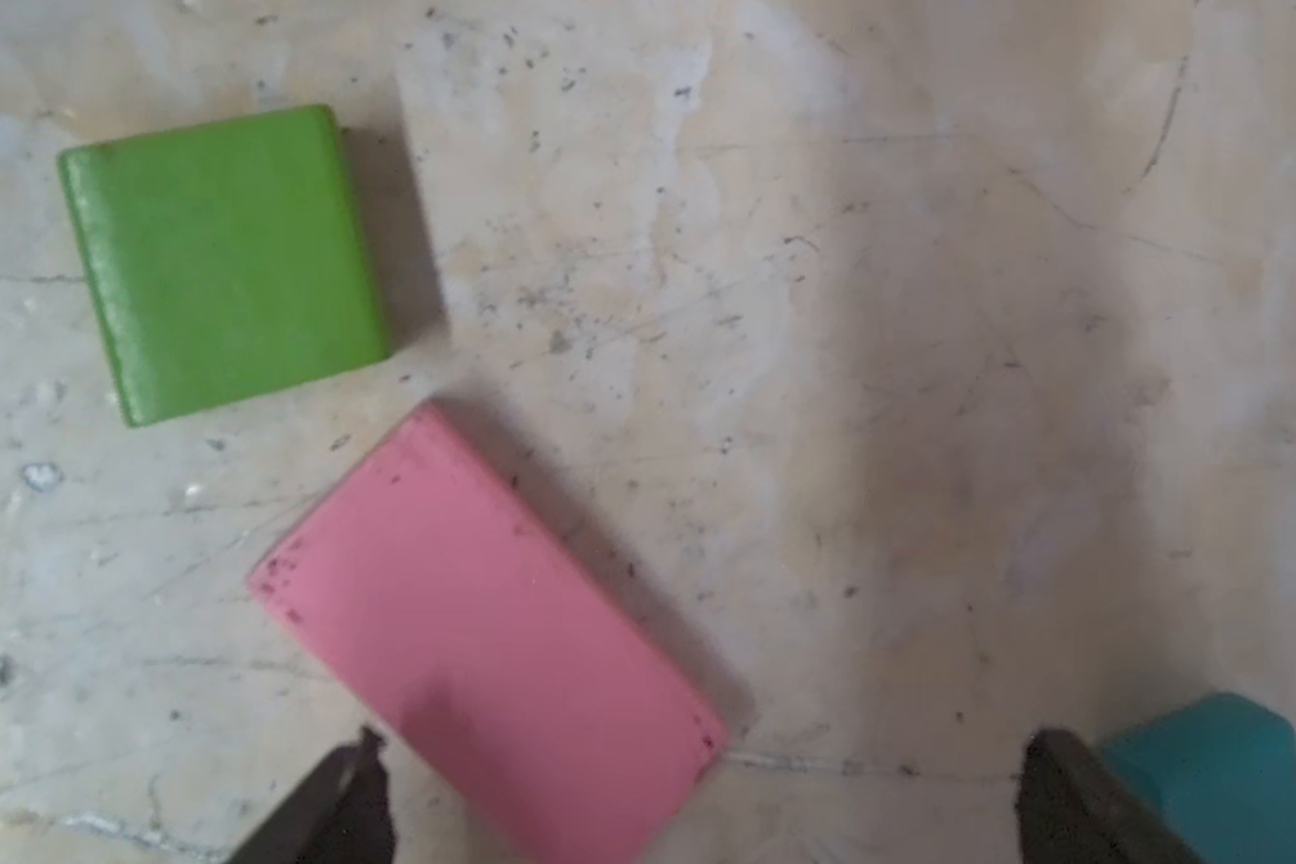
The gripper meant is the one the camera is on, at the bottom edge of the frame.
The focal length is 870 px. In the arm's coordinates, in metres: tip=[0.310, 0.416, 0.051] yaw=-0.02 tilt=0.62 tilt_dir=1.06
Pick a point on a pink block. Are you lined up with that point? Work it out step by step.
Pink block: at (494, 648)
Where the gripper would land, going straight down: (644, 742)
Gap right in the picture ≈ -0.019 m
Gap up in the picture ≈ 0.013 m
Picture right, in the arm's axes = (cos(yaw), sin(yaw)) = (cos(-0.02), sin(-0.02)) = (1.000, -0.020)
Picture up, in the arm's axes = (-sin(yaw), cos(yaw)) = (0.020, 1.000)
Move = gap right × picture right + gap up × picture up = -0.019 × (1.000, -0.020) + 0.013 × (0.020, 1.000) = (-0.019, 0.013) m
Target = tip + move = (0.310, 0.416) + (-0.019, 0.013) = (0.291, 0.429) m
Length of the move = √((-0.019)² + 0.013²) = 0.023 m
Lined up (within 0.02 m)? 0.023 ≥ 0.02, so no
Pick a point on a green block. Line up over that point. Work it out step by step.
Green block: at (226, 267)
Where the gripper would land, going straight down: (644, 742)
Gap right in the picture ≈ -0.052 m
Gap up in the picture ≈ 0.057 m
Picture right, in the arm's axes = (cos(yaw), sin(yaw)) = (cos(-0.02), sin(-0.02)) = (1.000, -0.020)
Picture up, in the arm's axes = (-sin(yaw), cos(yaw)) = (0.020, 1.000)
Move = gap right × picture right + gap up × picture up = -0.052 × (1.000, -0.020) + 0.057 × (0.020, 1.000) = (-0.051, 0.058) m
Target = tip + move = (0.310, 0.416) + (-0.051, 0.058) = (0.259, 0.474) m
Length of the move = √((-0.051)² + 0.058²) = 0.077 m
Lined up to begin with (within 0.02 m)? 0.077 ≥ 0.02, so no
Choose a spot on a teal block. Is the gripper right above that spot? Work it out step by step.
Teal block: at (1216, 789)
Where the gripper would land, going straight down: (644, 742)
Gap right in the picture ≈ 0.097 m
Gap up in the picture ≈ -0.017 m
Picture right, in the arm's axes = (cos(yaw), sin(yaw)) = (cos(-0.02), sin(-0.02)) = (1.000, -0.020)
Picture up, in the arm's axes = (-sin(yaw), cos(yaw)) = (0.020, 1.000)
Move = gap right × picture right + gap up × picture up = 0.097 × (1.000, -0.020) + (-0.017) × (0.020, 1.000) = (0.097, -0.019) m
Target = tip + move = (0.310, 0.416) + (0.097, -0.019) = (0.407, 0.397) m
Length of the move = √(0.097² + (-0.019)²) = 0.099 m
Lined up (within 0.02 m)? 0.099 ≥ 0.02, so no
